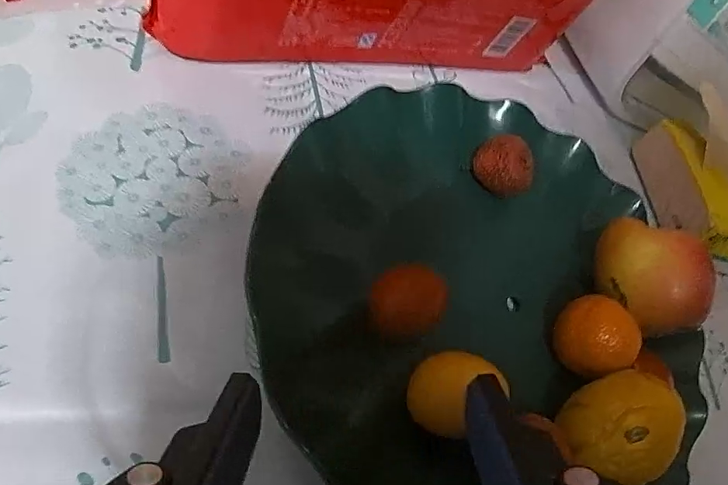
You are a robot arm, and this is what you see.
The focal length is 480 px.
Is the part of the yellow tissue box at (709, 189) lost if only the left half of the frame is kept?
yes
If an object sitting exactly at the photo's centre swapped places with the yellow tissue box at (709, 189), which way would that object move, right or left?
right
